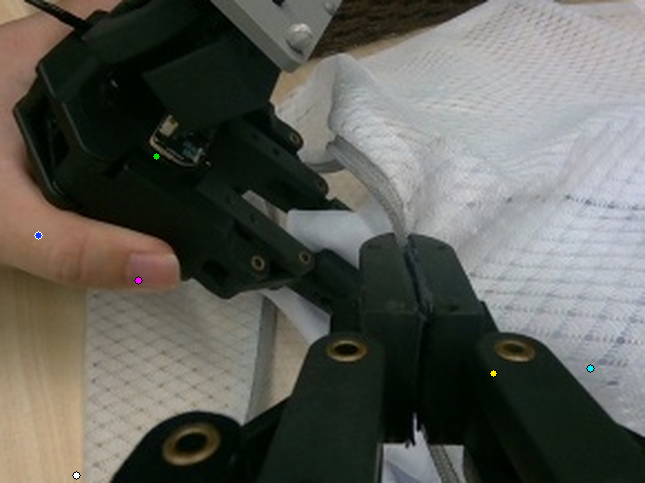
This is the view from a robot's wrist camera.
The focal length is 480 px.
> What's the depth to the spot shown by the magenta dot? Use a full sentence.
From where the picture was taken, the spot shown by the magenta dot is about 14.3 cm away.
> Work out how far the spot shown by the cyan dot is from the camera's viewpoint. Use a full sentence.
The spot shown by the cyan dot sits 17.9 cm from the camera.
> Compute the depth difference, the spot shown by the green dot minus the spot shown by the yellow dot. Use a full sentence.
In this image, the spot shown by the green dot is behind the spot shown by the yellow dot by roughly 7.3 cm.
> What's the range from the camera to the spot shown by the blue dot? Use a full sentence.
From where the picture was taken, the spot shown by the blue dot is about 14.0 cm away.
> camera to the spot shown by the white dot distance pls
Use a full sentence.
In this image, the depth of the spot shown by the white dot is roughly 18.5 cm.
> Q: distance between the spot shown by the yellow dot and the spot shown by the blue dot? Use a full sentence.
In the real scene, the spot shown by the yellow dot and the spot shown by the blue dot are separated by 12.8 cm, point to point.
